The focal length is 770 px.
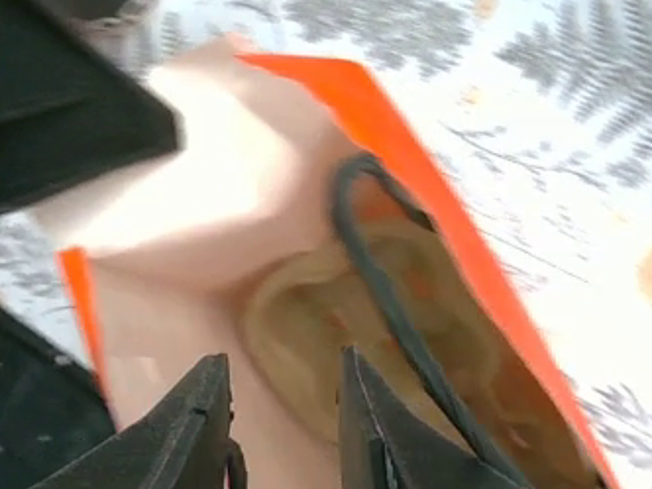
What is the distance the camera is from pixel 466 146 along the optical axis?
46.4 centimetres

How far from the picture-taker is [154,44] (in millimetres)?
510

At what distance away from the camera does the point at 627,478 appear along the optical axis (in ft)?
1.374

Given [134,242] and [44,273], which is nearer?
[134,242]

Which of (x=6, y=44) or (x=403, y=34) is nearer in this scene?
(x=6, y=44)

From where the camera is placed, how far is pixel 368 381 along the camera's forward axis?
12.6 centimetres

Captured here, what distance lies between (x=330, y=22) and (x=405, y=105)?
7.3 centimetres

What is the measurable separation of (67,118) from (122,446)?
0.141m

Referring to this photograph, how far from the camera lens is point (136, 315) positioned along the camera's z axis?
264 mm

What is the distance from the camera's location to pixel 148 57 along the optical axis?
1.672ft

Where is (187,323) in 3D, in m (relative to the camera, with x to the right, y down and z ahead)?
(-0.056, 0.032, 0.308)

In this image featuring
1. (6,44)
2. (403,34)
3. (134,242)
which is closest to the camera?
(6,44)

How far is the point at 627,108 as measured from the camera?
452 millimetres

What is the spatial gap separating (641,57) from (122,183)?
1.109ft

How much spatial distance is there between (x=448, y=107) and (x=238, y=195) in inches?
9.75

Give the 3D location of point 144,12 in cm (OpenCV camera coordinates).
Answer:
(-12.0, -15.3, 50.9)

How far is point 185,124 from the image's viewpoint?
0.246m

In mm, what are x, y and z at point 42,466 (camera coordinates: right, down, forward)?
(-181, 141, 476)

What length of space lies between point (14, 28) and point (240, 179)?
84 mm

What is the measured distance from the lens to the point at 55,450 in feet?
1.564

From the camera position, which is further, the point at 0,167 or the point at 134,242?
the point at 134,242

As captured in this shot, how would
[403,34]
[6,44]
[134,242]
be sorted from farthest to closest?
[403,34]
[134,242]
[6,44]

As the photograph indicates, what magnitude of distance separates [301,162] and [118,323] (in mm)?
81
